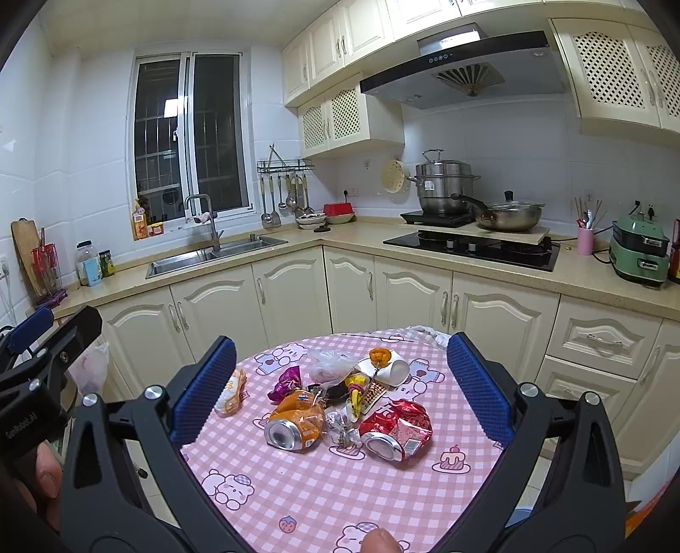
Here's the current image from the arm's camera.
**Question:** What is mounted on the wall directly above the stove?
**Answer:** A range hood

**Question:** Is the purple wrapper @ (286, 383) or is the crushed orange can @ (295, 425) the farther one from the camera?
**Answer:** purple wrapper

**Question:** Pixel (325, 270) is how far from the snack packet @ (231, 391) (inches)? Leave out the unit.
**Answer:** 45.1

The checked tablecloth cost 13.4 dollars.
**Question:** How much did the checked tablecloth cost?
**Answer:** The checked tablecloth cost 13.4 dollars.

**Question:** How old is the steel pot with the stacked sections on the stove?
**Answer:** Can't tell from the photo

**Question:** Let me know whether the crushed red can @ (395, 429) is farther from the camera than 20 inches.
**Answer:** Nope.

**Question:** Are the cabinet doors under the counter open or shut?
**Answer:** Shut

